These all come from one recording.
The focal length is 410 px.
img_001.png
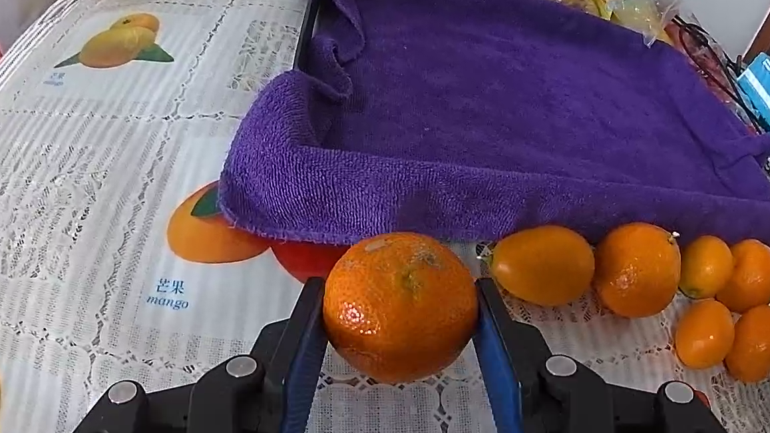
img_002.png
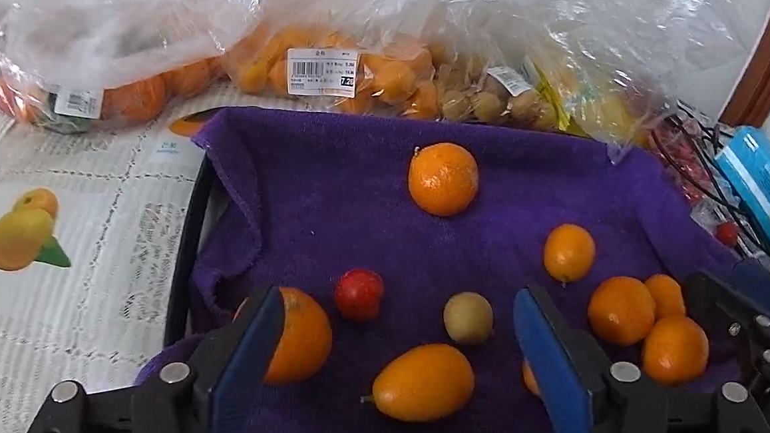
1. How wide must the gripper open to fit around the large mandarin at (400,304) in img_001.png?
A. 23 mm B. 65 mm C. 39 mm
C. 39 mm
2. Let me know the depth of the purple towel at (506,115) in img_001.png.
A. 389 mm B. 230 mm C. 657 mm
B. 230 mm
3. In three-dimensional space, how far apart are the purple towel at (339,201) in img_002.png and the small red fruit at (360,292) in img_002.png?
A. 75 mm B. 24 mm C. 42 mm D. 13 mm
A. 75 mm
